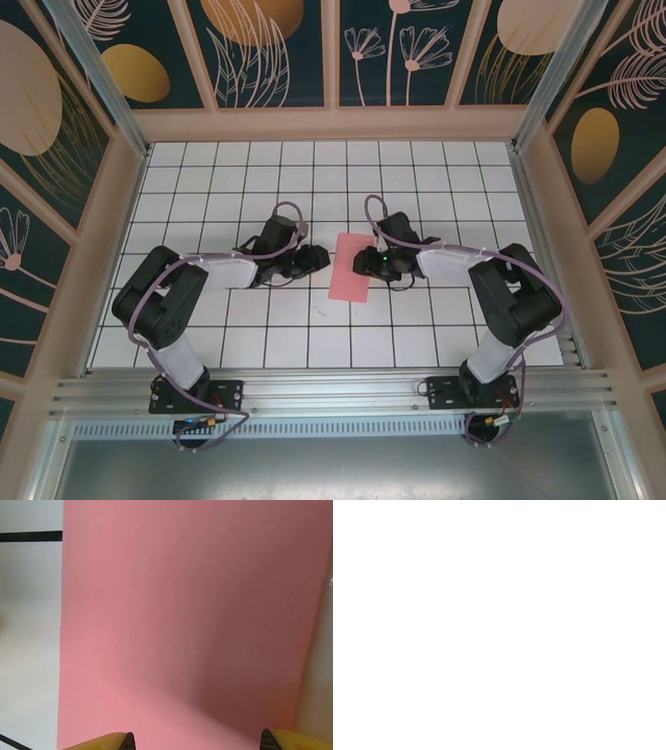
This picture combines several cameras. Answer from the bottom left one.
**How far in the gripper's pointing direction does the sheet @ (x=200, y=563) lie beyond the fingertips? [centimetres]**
Approximately 3.0 centimetres.

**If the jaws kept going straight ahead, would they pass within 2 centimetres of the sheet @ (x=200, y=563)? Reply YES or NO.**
NO

